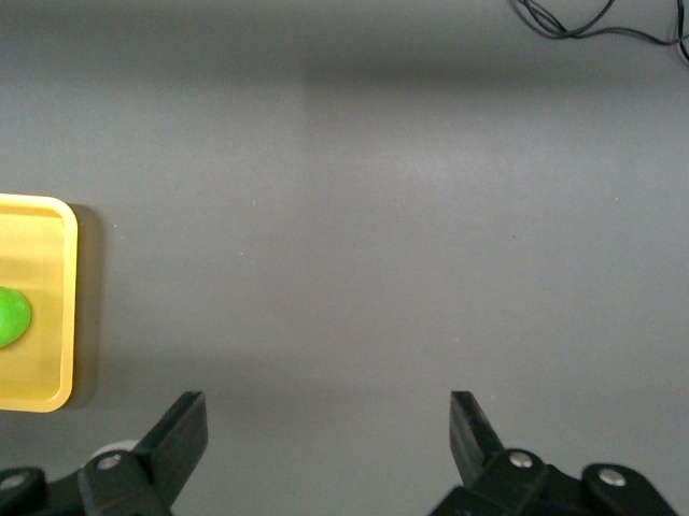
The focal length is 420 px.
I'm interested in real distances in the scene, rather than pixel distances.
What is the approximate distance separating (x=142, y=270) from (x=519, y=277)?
47.9 centimetres

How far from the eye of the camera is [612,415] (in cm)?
53.2

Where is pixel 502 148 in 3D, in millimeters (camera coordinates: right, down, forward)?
(192, -138, 514)

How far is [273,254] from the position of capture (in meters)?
0.527

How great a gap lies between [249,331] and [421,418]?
249 mm

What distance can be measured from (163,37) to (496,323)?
551 millimetres

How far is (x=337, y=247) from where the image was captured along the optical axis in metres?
0.525

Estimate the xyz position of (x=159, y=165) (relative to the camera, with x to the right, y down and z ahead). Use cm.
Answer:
(-23.6, -12.0, 52.3)

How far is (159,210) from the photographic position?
526 mm

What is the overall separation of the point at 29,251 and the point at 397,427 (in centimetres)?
52.6

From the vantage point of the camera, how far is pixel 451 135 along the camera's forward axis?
0.514m

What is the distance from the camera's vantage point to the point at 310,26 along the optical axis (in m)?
0.510

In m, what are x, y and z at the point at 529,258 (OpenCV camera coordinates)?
(0.228, -0.001, 0.522)

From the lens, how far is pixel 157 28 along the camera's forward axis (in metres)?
0.513

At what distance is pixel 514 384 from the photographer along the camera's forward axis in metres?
0.532

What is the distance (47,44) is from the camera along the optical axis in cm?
51.7

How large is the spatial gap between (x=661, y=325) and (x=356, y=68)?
1.649 ft

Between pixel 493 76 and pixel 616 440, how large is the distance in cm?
49.0
